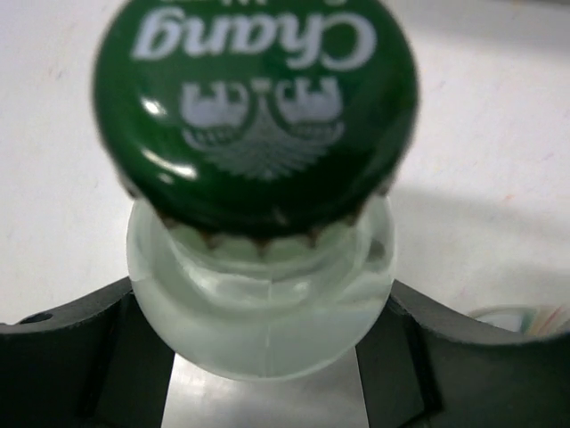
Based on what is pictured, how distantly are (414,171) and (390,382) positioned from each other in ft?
0.514

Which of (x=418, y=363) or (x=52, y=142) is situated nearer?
(x=418, y=363)

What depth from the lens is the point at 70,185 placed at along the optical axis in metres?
0.215

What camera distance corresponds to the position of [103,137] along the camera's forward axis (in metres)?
0.220

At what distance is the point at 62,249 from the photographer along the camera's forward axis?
0.672 feet

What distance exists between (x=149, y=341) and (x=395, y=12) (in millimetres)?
263

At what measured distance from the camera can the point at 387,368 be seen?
0.090 metres

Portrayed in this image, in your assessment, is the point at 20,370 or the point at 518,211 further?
the point at 518,211

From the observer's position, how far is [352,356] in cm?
18.9

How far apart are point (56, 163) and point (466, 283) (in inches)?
10.24

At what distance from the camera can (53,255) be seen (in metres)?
0.204

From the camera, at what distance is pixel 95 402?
73mm

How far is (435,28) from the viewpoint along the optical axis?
0.245 meters

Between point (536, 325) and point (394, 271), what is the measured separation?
0.263ft

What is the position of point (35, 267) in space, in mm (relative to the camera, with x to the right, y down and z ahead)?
(-146, 30, 202)

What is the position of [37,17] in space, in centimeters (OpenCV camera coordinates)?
(-17.7, -14.3, 24.9)

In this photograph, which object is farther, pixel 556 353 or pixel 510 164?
pixel 510 164
